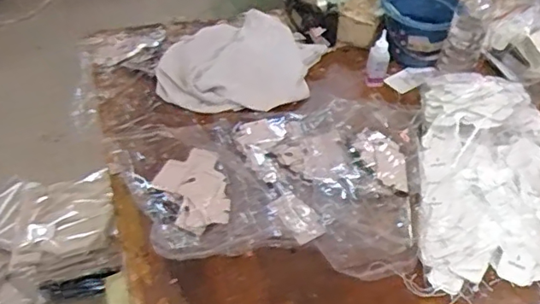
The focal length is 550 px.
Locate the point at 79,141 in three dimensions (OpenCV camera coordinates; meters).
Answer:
(-0.691, -0.039, 2.004)

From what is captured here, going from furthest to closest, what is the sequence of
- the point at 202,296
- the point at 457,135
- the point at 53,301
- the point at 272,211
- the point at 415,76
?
the point at 53,301 > the point at 415,76 > the point at 457,135 > the point at 272,211 > the point at 202,296

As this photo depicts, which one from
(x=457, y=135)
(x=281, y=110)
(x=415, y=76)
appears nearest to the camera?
(x=457, y=135)

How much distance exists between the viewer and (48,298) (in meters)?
1.52

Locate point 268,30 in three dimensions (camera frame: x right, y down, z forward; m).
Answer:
(-0.003, -0.285, 1.293)

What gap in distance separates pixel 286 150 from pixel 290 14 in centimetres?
47.1

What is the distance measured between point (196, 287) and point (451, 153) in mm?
514

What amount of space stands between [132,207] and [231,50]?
17.44 inches

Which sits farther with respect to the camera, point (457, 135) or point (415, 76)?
point (415, 76)

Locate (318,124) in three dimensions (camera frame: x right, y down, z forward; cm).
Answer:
(9.8, -5.6, 111.8)

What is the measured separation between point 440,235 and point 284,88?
0.45 meters

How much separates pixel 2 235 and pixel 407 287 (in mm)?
1291

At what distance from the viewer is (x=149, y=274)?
84.0cm

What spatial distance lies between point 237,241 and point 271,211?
0.11 metres

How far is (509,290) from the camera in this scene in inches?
34.37

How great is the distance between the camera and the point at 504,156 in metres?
0.99

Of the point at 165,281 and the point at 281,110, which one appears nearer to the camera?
the point at 165,281

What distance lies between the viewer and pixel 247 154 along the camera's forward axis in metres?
1.03

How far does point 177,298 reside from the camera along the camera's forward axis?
0.82 m

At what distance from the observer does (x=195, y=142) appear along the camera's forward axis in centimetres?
105.3

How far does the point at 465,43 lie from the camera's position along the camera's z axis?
3.582ft

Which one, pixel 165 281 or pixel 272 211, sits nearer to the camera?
pixel 165 281

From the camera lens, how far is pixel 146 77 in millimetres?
1169
